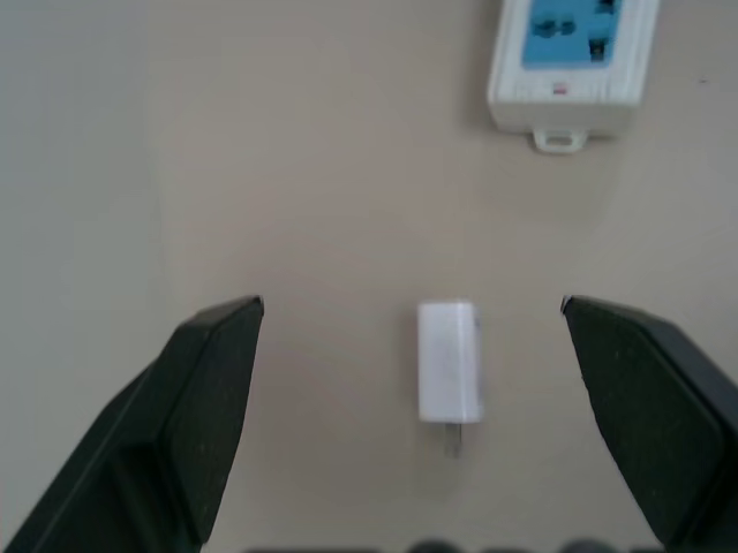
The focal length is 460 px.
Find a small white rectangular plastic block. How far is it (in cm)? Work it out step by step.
Pixel: (450, 375)
Endpoints: (447, 303), (451, 423)
Apparent size = √((451 - 447)² + (423 - 303)²) = 120 px
Actual size ≈ 4.4 cm
Distance from the camera = focal length × actual size / apparent size = 460 × 4.4 / 120 = 16.9 cm
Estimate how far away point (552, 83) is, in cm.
17.6
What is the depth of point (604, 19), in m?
0.171
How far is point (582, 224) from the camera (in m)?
0.187
